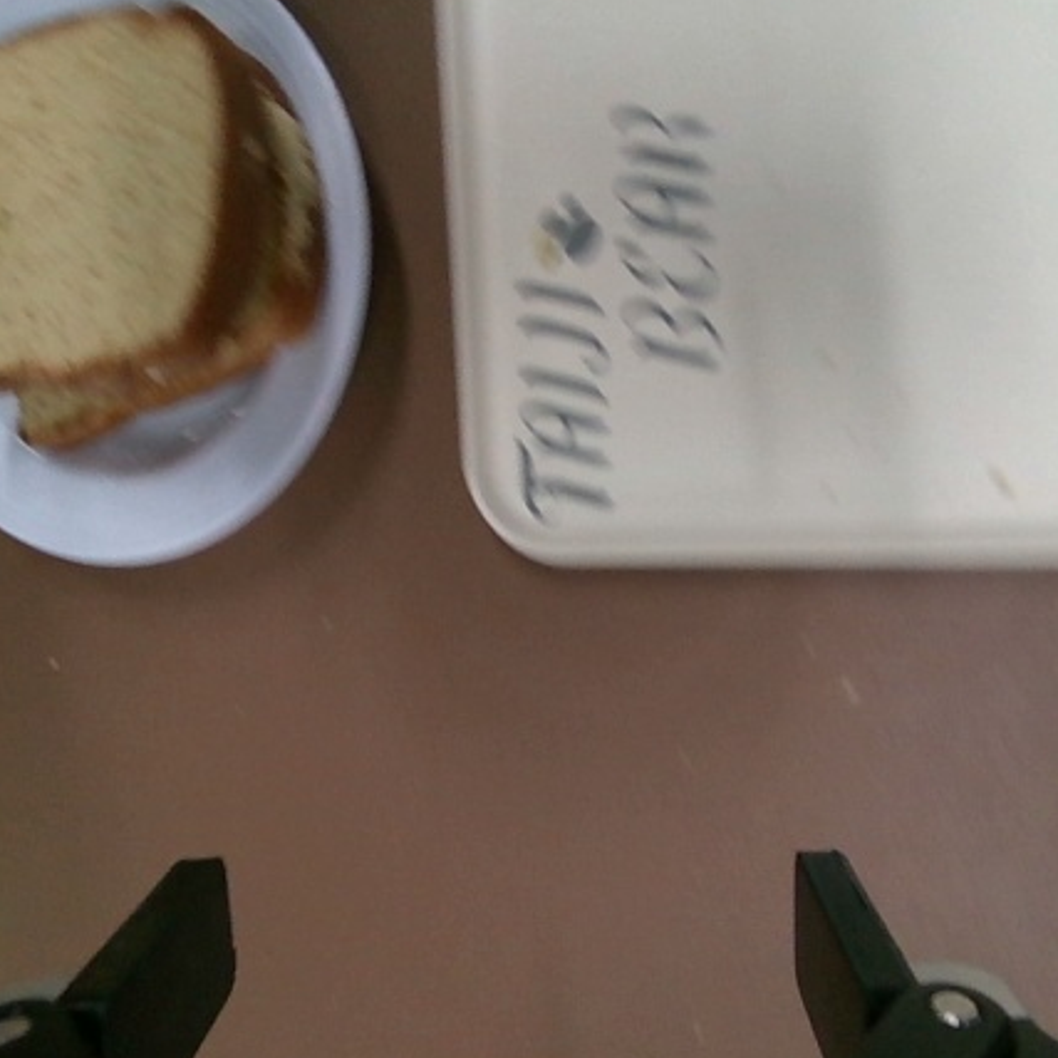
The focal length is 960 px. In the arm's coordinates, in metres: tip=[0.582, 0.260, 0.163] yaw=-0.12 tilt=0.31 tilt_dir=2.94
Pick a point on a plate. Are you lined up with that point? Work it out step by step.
Plate: at (144, 496)
Spot straight below the gripper: (693, 651)
Error right in the image ≈ -0.199 m
Error up in the image ≈ 0.053 m
Image right, in the arm's axes = (cos(yaw), sin(yaw)) = (cos(-0.12), sin(-0.12)) = (0.993, -0.120)
Image up, in the arm's axes = (-sin(yaw), cos(yaw)) = (0.120, 0.993)
Move = error right × image right + error up × image up = -0.199 × (0.993, -0.120) + 0.053 × (0.120, 0.993) = (-0.191, 0.077) m
Target = tip + move = (0.582, 0.260) + (-0.191, 0.077) = (0.391, 0.337) m
Length of the move = √((-0.191)² + 0.077²) = 0.206 m
Lined up (within 0.02 m)? 0.206 ≥ 0.02, so no
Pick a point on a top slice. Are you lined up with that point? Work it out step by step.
Top slice: at (102, 204)
Spot straight below the gripper: (693, 651)
Error right in the image ≈ -0.169 m
Error up in the image ≈ 0.145 m
Image right, in the arm's axes = (cos(yaw), sin(yaw)) = (cos(-0.12), sin(-0.12)) = (0.993, -0.120)
Image up, in the arm's axes = (-sin(yaw), cos(yaw)) = (0.120, 0.993)
Move = error right × image right + error up × image up = -0.169 × (0.993, -0.120) + 0.145 × (0.120, 0.993) = (-0.150, 0.164) m
Target = tip + move = (0.582, 0.260) + (-0.150, 0.164) = (0.432, 0.424) m
Length of the move = √((-0.150)² + 0.164²) = 0.222 m
Lined up (within 0.02 m)? 0.222 ≥ 0.02, so no
